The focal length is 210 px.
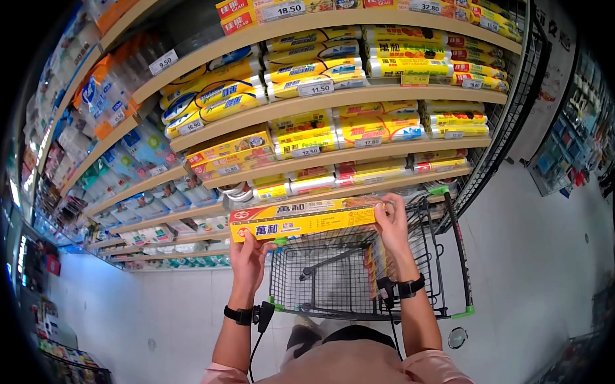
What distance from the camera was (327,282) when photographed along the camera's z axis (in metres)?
1.063

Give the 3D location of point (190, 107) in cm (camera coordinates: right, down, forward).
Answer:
(-35.2, -25.7, 51.6)

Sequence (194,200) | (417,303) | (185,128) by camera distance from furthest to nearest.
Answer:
(194,200), (185,128), (417,303)

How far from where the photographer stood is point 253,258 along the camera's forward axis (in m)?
0.418

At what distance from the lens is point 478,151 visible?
729mm

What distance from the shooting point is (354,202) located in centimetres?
42.1

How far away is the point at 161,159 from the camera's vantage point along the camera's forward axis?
628mm

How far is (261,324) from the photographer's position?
374mm

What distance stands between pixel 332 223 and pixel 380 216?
0.102 m

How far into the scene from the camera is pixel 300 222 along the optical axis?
392 mm

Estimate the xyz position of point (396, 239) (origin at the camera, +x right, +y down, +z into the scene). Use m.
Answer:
(0.178, 0.094, 0.379)

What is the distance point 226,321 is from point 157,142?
1.957 ft

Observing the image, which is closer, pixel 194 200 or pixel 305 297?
pixel 194 200

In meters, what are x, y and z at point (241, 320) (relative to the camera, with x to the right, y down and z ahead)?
(-0.136, 0.255, 0.340)

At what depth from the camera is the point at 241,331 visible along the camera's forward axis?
33.6cm

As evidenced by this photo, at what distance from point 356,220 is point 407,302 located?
0.690 ft

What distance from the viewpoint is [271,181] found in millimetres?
873

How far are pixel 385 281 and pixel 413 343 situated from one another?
158mm

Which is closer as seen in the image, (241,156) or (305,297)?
(241,156)

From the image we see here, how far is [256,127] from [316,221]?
0.401 meters

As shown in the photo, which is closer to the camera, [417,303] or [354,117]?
[417,303]

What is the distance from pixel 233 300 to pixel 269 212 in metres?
0.196

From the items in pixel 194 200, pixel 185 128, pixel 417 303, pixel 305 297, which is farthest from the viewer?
pixel 305 297
